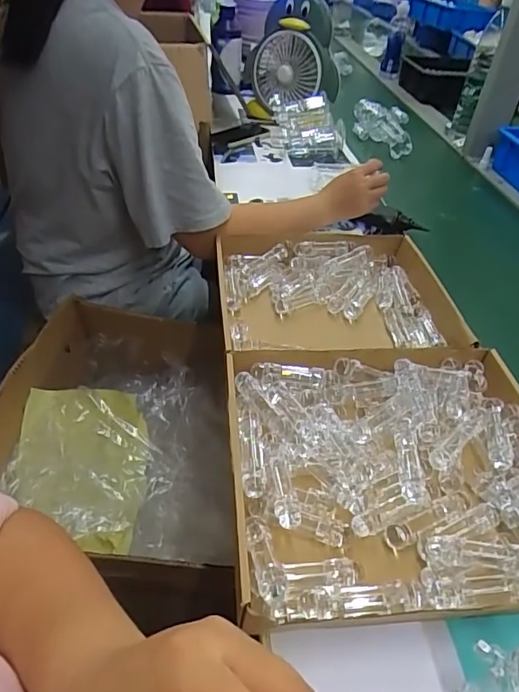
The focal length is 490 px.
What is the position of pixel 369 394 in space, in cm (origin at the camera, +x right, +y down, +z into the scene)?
(12.3, 5.4, 54.9)

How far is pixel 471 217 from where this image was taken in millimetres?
1018

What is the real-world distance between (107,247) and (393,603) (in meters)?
0.679

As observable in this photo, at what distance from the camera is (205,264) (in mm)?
1025

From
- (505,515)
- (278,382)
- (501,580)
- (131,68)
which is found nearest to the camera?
(501,580)

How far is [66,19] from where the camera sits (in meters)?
0.656

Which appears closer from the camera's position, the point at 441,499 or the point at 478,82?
the point at 441,499

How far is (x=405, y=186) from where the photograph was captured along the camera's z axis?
4.691 ft

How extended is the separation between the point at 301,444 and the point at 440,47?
2.572 metres

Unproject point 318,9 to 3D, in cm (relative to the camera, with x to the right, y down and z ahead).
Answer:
(15.0, -86.0, 125.1)

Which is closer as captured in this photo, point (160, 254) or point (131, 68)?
point (131, 68)

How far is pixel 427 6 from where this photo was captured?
87.94 inches

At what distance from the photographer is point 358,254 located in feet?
2.464

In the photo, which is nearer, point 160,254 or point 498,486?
point 498,486

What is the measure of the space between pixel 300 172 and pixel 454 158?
20.67 inches

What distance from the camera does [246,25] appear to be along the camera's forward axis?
1399 millimetres

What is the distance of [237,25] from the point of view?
1.397 meters

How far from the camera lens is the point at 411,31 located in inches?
90.11

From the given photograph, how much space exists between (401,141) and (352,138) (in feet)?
0.464

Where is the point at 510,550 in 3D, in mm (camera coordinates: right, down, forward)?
(211, 172, 411)

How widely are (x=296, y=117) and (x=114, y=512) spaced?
3.320ft

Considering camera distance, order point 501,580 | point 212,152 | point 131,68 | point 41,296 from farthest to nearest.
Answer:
point 212,152 → point 41,296 → point 131,68 → point 501,580

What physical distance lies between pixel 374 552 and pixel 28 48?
0.752 m
